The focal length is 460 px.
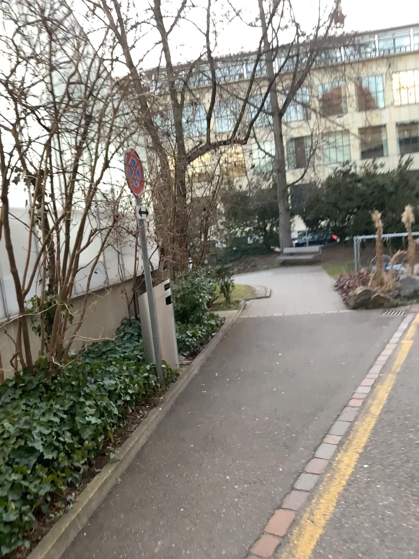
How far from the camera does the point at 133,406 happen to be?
3.87 meters

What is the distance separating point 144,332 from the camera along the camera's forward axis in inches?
183

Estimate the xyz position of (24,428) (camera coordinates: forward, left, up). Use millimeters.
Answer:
(2912, 1161, -972)

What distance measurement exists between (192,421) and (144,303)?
137 cm

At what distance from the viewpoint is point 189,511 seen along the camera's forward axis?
258cm

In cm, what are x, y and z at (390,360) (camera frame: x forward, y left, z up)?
(482, -190, -90)

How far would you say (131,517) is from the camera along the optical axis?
2.57 metres

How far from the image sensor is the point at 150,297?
186 inches

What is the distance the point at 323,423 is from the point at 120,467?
156 centimetres

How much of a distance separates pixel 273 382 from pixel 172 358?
104cm

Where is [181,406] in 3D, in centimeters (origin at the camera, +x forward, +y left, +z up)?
(418, 25, -120)

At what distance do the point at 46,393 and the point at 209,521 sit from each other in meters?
1.60

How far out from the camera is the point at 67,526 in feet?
7.98

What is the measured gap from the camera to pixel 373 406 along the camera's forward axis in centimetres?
379

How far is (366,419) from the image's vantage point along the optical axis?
140 inches

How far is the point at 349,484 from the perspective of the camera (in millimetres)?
2693

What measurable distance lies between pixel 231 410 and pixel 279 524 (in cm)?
160
